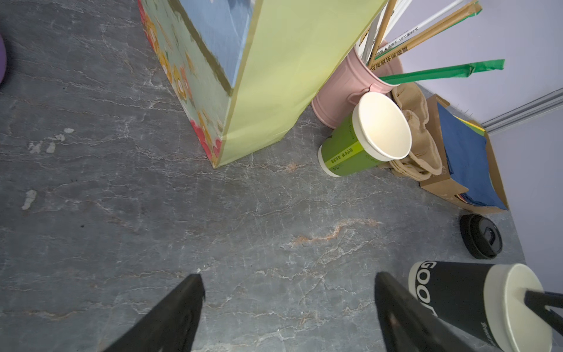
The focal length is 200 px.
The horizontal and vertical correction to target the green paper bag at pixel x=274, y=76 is 0.5 cm left and 8.2 cm up.
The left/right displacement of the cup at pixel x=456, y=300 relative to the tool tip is 20.3 cm right.
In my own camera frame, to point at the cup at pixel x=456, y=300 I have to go down.
